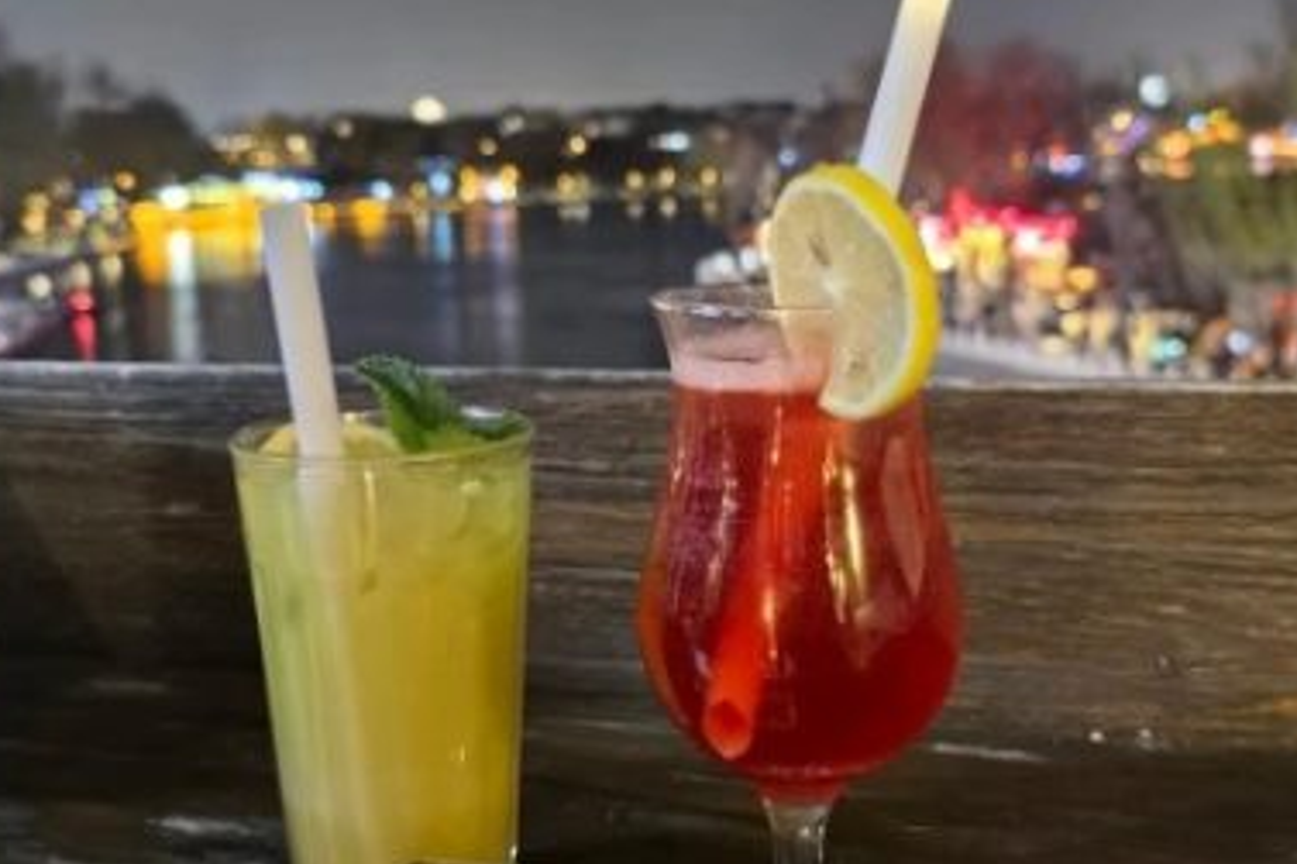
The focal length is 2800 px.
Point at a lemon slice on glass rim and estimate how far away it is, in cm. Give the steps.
Position in the image: (858, 287)
Edges: (817, 170), (896, 404)
Size in the image = sqrt((896 - 817)**2 + (404 - 170)**2) = 247 px
True size ~ 5.9 cm
Depth = focal length * true size / size in the image = 2800 * 5.9 / 247 = 66.9 cm
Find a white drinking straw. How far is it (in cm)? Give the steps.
Position in the image: (301, 328)
Edges: (280, 204), (321, 452)
Size in the image = sqrt((321 - 280)**2 + (452 - 204)**2) = 251 px
True size ~ 6.5 cm
Depth = focal length * true size / size in the image = 2800 * 6.5 / 251 = 72.5 cm
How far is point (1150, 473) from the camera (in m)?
0.886
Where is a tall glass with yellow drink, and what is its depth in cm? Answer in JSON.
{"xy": [390, 645], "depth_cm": 73.8}
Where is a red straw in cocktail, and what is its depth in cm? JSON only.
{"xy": [806, 480], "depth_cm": 68.7}
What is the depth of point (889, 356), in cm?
65.9
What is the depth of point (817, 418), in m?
0.685
